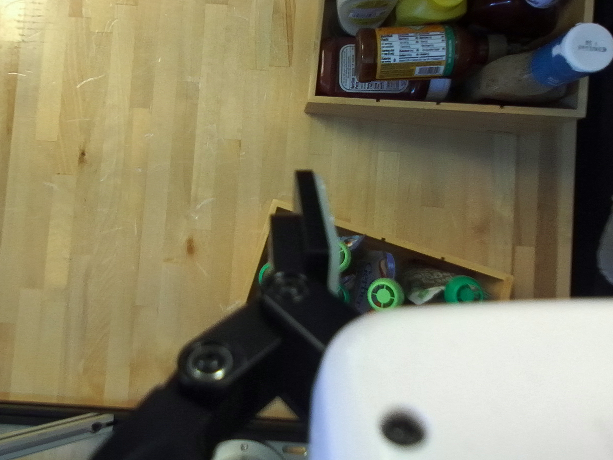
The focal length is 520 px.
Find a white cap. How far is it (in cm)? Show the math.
Location: (587, 48)
Endpoints: (568, 31), (608, 64)
Apparent size = √((608 − 568)² + (64 − 31)²) = 52 px
Actual size ≈ 4.3 cm
Distance = focal length × actual size / apparent size = 520 × 4.3 / 52 = 43.0 cm
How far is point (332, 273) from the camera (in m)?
0.124
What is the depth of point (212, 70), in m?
0.648
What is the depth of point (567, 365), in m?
0.077
